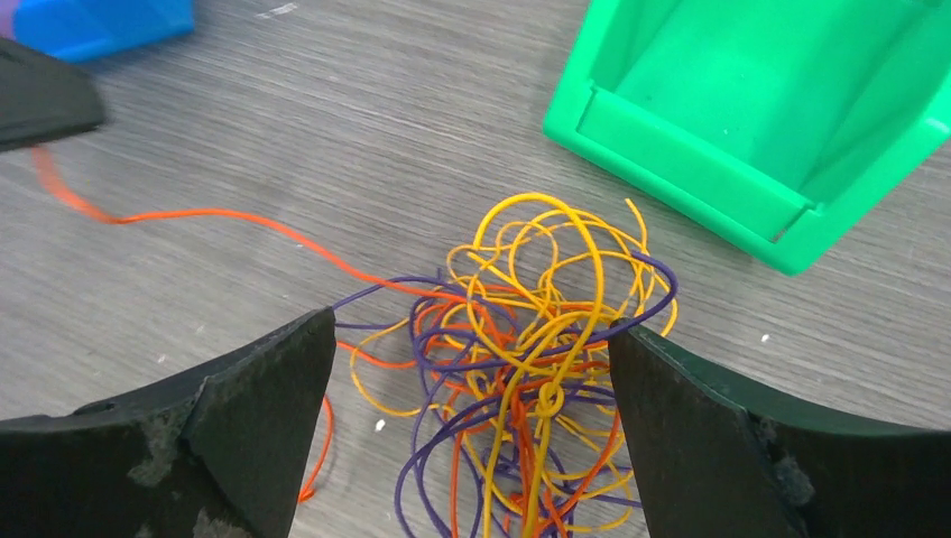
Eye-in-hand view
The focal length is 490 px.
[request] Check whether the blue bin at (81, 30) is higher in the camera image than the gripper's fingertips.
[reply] Yes
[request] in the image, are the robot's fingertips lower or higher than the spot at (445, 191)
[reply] Lower
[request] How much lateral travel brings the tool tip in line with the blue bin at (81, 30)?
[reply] Left: 20.1 cm
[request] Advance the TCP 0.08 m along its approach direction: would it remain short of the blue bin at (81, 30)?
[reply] Yes
